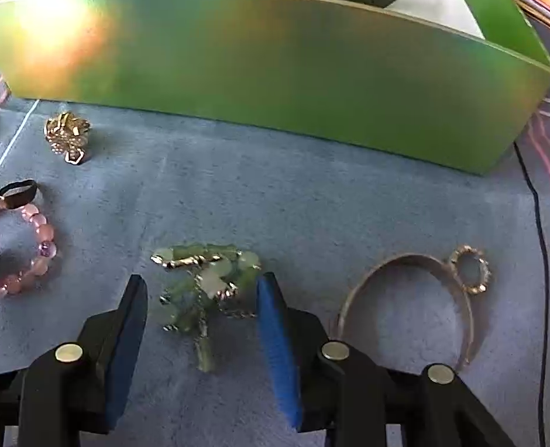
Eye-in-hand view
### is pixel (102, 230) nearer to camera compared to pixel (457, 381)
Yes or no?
No

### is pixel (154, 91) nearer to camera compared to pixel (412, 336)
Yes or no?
No

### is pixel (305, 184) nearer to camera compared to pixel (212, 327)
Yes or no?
No

